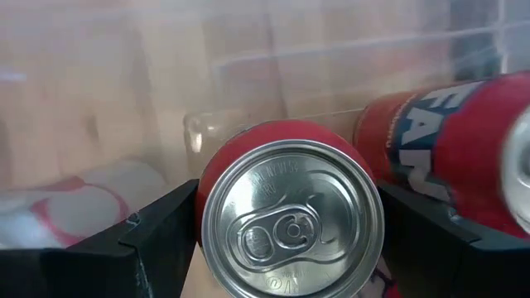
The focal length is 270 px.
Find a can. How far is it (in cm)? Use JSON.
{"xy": [291, 223], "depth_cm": 8.6}
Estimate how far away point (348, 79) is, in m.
0.214
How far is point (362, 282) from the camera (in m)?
0.087
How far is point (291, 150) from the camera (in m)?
0.084
